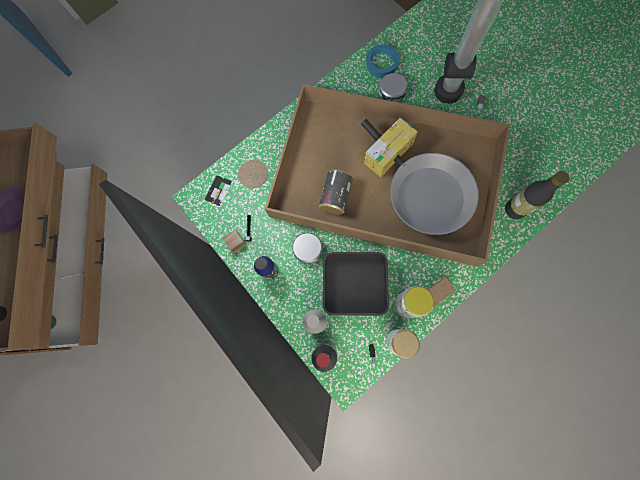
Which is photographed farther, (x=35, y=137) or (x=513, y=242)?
(x=35, y=137)

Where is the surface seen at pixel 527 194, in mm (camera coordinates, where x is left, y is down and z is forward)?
(-516, -113, 925)

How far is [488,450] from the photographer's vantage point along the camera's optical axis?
151.2 centimetres

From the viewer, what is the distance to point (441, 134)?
1.115m

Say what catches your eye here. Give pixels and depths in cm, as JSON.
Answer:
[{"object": "can", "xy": [403, 343], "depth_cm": 87.0}, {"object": "tray", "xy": [355, 284], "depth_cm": 102.7}, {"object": "box", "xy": [441, 290], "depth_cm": 96.7}]

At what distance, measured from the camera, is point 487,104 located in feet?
3.714

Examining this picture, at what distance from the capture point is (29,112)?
2.016 meters

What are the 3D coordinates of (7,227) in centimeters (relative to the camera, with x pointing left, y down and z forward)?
(113.0, -4.5, 134.4)

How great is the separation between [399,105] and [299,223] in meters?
0.445

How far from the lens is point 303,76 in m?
1.967

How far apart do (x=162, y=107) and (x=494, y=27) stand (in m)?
1.601

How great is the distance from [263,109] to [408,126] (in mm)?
1104

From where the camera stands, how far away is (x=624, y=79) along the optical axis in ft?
3.689

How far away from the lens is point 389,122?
3.721 feet

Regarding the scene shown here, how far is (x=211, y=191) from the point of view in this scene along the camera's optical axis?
1.118 metres

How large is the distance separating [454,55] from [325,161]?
0.450 metres

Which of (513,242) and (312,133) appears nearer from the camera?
(513,242)

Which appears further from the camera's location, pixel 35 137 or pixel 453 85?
pixel 35 137
